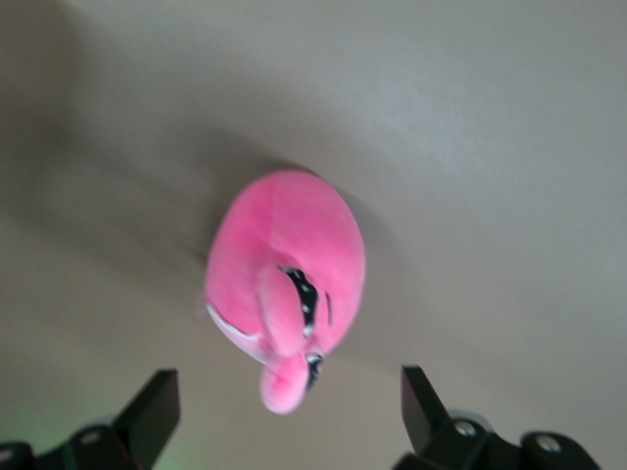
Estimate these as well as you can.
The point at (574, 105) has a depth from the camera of 36.7 cm.
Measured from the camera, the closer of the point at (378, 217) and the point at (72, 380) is the point at (378, 217).
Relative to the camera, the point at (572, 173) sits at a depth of 38.8 cm.
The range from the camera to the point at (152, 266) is 45.9 cm.
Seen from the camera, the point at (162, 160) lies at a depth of 41.7 cm.
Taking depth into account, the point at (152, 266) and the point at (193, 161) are 14.3 cm apart.
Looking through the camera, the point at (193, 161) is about 41.5 cm away.
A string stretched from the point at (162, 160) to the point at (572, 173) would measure 43.6 cm.
